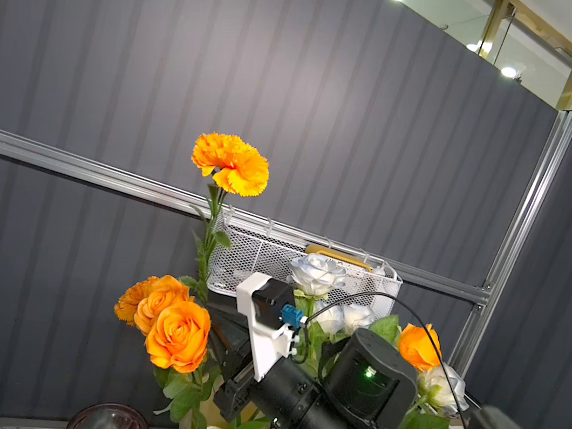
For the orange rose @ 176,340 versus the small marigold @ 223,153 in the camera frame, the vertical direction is down.
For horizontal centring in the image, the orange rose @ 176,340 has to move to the right.
